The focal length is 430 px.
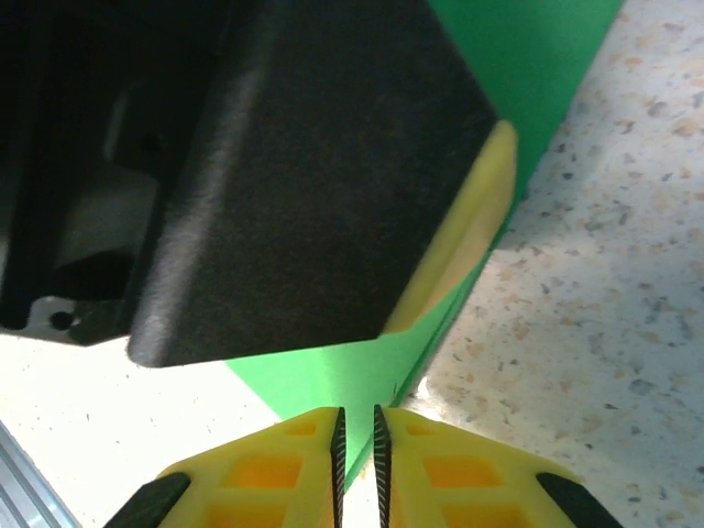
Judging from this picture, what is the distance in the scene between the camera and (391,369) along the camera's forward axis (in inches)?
4.47

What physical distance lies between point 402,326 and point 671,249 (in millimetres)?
54

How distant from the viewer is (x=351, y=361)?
121mm

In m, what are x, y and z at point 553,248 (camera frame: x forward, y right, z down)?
(0.090, 0.042, -0.004)

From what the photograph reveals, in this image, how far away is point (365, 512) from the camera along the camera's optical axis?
122mm

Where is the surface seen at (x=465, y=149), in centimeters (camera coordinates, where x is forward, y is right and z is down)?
(5.6, 1.5, -1.6)

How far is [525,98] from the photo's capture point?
90mm

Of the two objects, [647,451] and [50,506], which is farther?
[50,506]

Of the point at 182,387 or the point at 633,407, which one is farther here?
the point at 182,387

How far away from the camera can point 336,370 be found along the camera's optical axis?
0.12 m

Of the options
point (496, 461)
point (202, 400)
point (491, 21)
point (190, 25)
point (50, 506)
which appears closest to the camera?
point (190, 25)

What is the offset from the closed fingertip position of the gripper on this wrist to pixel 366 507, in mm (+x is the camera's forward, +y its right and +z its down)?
(28, 2, 33)

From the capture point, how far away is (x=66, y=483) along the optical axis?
0.23 m

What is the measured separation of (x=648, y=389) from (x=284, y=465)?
70 mm

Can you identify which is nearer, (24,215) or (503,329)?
(24,215)

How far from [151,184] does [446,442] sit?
0.196ft

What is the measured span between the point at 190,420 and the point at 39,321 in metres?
0.12

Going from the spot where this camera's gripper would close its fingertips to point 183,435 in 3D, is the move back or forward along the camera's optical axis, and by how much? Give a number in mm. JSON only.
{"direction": "forward", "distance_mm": 76}

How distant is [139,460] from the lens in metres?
0.19

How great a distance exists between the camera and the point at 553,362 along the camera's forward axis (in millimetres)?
92

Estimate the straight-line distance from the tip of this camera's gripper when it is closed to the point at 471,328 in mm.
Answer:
34

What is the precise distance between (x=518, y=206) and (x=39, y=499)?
0.31m

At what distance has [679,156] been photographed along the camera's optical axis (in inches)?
3.04

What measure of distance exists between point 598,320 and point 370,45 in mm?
71

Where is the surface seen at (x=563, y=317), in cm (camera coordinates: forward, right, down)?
(9.0, 4.4, 1.0)

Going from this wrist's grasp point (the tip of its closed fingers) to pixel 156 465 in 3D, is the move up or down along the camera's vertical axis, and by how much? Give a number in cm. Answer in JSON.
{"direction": "down", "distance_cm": 4.9}

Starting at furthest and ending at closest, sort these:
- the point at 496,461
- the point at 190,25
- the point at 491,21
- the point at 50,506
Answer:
the point at 50,506 > the point at 491,21 > the point at 496,461 > the point at 190,25
